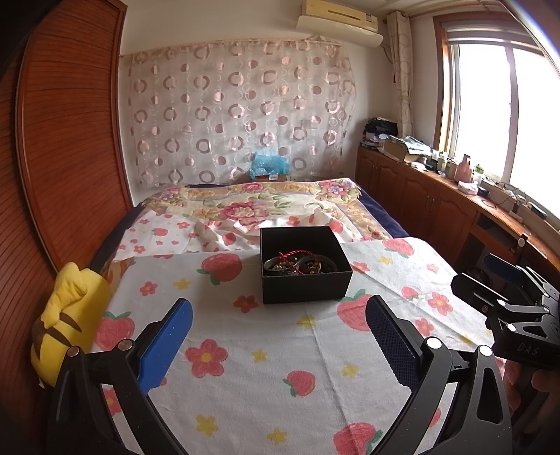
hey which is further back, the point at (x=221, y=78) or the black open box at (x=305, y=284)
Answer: The point at (x=221, y=78).
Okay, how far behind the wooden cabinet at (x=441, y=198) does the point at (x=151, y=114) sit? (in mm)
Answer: 366 millimeters.
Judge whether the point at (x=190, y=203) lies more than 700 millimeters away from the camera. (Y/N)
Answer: Y.
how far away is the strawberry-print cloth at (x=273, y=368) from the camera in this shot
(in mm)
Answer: 218 millimeters.
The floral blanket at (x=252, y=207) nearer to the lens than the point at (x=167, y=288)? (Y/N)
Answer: N.
